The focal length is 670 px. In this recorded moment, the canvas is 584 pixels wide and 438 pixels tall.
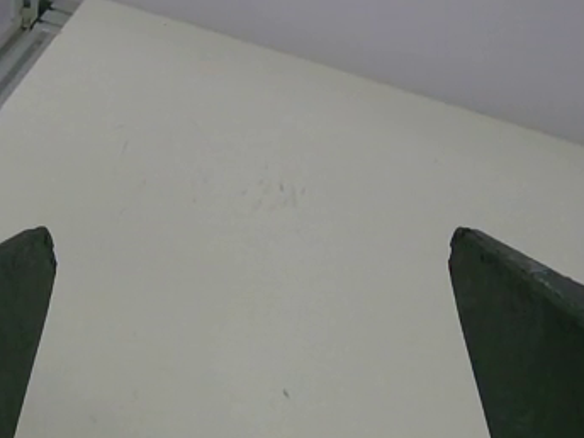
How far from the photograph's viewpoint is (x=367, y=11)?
726 mm

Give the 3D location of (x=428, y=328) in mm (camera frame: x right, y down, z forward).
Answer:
(108, 86, 544)

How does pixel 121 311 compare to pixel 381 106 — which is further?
pixel 381 106

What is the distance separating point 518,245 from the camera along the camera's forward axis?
644 mm

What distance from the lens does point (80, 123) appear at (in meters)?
0.596

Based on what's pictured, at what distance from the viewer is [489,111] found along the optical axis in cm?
79.9

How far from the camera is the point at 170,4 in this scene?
29.36 inches

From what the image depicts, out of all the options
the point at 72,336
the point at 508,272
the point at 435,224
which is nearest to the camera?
the point at 508,272

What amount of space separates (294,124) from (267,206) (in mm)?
128

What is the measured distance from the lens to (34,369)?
16.86 inches

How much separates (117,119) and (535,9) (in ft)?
1.478

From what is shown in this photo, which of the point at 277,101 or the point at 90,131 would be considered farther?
the point at 277,101

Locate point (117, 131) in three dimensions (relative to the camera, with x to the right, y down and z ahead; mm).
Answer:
(-160, -80, 601)

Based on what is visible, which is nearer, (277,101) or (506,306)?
(506,306)

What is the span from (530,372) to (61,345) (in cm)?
39.0

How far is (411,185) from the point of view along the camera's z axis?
0.662m

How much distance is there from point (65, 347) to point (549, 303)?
39.7 cm

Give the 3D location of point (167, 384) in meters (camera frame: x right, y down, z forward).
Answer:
(-0.083, 0.109, 0.447)

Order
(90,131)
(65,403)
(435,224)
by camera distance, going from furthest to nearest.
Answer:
(435,224) → (90,131) → (65,403)

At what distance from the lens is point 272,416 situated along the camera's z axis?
45.3 cm

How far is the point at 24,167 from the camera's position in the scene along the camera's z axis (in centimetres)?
54.1

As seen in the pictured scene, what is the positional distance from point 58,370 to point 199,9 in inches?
18.31

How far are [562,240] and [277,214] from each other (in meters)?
0.291
